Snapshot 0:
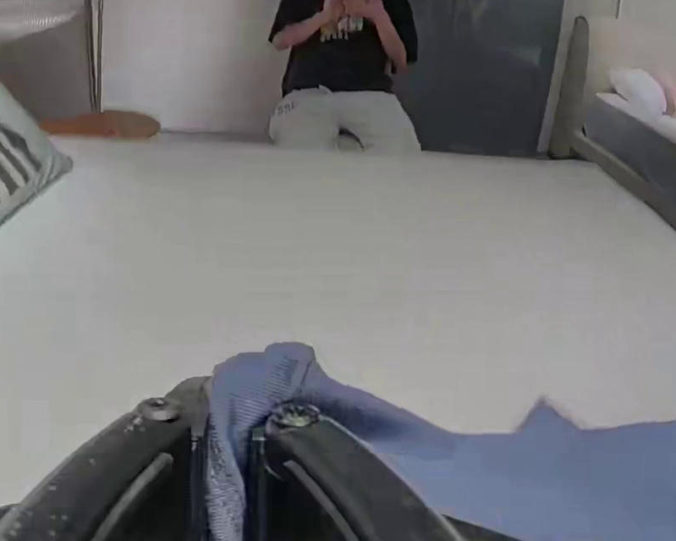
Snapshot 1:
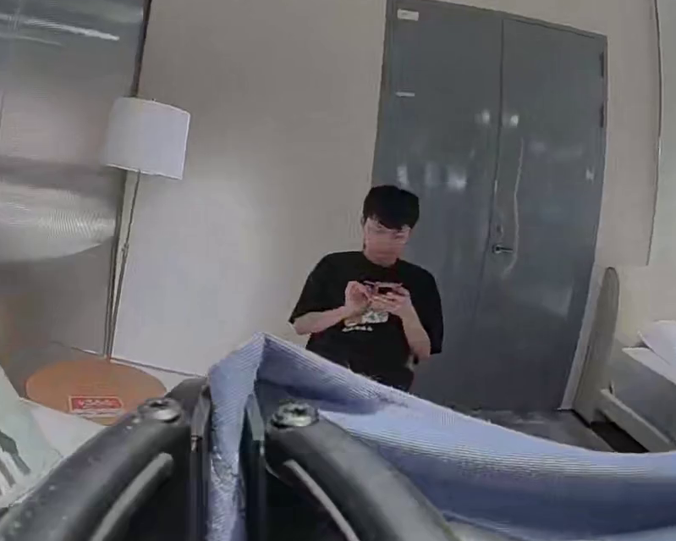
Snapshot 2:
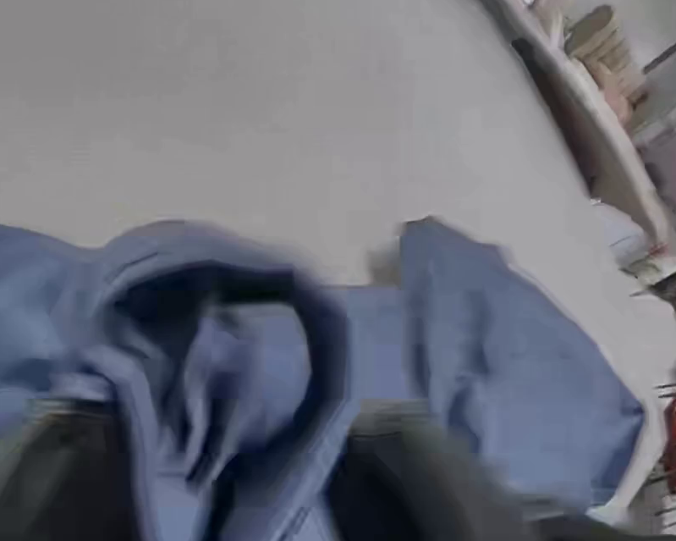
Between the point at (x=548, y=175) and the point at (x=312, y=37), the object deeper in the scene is the point at (x=548, y=175).
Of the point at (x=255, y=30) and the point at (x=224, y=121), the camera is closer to the point at (x=224, y=121).
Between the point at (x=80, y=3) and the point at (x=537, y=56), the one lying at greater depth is the point at (x=537, y=56).
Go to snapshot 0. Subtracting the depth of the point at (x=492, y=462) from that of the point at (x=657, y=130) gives 1.583 m.
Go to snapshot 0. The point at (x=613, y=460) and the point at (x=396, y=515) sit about 0.519 m from each other.
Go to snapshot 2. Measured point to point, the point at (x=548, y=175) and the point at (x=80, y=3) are 0.588 m apart.
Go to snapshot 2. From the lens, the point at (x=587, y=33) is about 3.815 m away.
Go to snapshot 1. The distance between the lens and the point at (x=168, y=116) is 1.743 m.
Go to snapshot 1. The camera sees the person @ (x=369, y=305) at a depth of 1.575 m.
